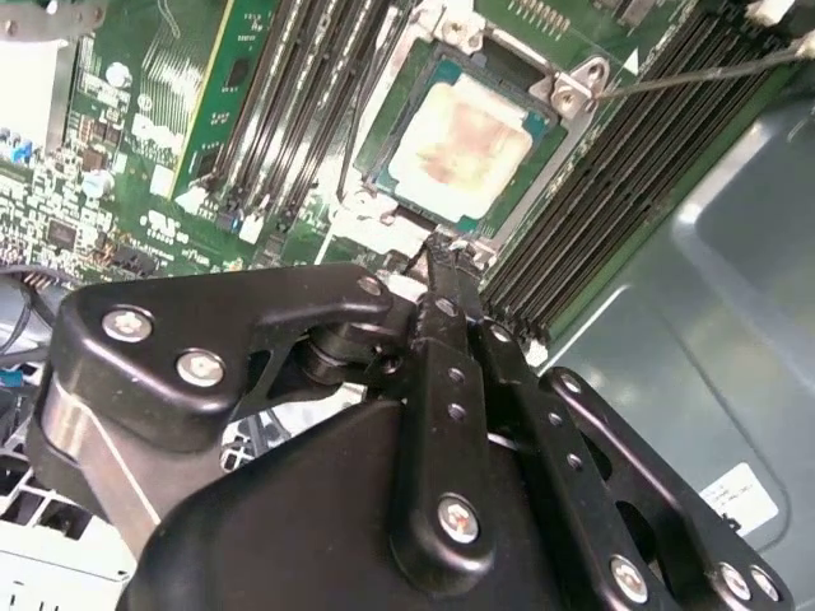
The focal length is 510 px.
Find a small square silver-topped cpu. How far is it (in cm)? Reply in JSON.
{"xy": [460, 143], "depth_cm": 18.4}
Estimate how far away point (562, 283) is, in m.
0.225
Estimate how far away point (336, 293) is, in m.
0.106
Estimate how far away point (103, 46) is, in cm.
17.4
